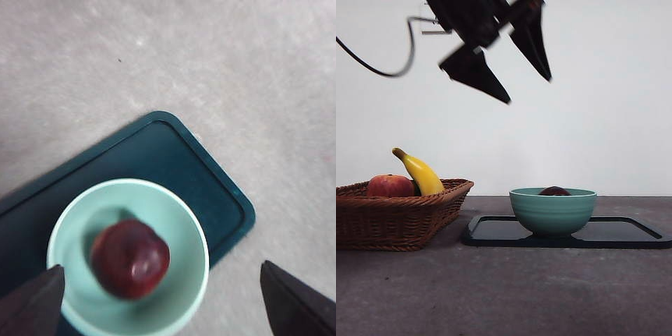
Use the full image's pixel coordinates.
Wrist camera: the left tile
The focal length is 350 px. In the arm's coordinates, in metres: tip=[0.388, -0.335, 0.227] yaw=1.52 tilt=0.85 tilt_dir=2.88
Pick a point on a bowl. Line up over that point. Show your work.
Bowl: at (183, 226)
Where the gripper would land: (113, 329)
Error right in the picture ≈ 0.050 m
Error up in the picture ≈ 0.078 m
Picture right, in the arm's axes = (cos(yaw), sin(yaw)) = (cos(1.52), sin(1.52)) = (0.051, 0.999)
Picture up, in the arm's axes = (-sin(yaw), cos(yaw)) = (-0.999, 0.051)
Move = error right × picture right + error up × picture up = 0.050 × (0.051, 0.999) + 0.078 × (-0.999, 0.051) = (-0.075, 0.054) m
Goal = tip + move = (0.388, -0.335) + (-0.075, 0.054) = (0.313, -0.281) m
Distance to move = √((-0.075)² + 0.054²) = 0.092 m
Lined up to begin with (within 0.02 m)? 0.092 ≥ 0.02, so no
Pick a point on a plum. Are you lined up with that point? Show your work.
Plum: at (131, 259)
Where the gripper would land: (113, 329)
Error right in the picture ≈ 0.005 m
Error up in the picture ≈ 0.041 m
Picture right, in the arm's axes = (cos(yaw), sin(yaw)) = (cos(1.52), sin(1.52)) = (0.051, 0.999)
Picture up, in the arm's axes = (-sin(yaw), cos(yaw)) = (-0.999, 0.051)
Move = error right × picture right + error up × picture up = 0.005 × (0.051, 0.999) + 0.041 × (-0.999, 0.051) = (-0.041, 0.007) m
Goal = tip + move = (0.388, -0.335) + (-0.041, 0.007) = (0.347, -0.328) m
Distance to move = √((-0.041)² + 0.007²) = 0.042 m
Lined up (within 0.02 m)? 0.042 ≥ 0.02, so no
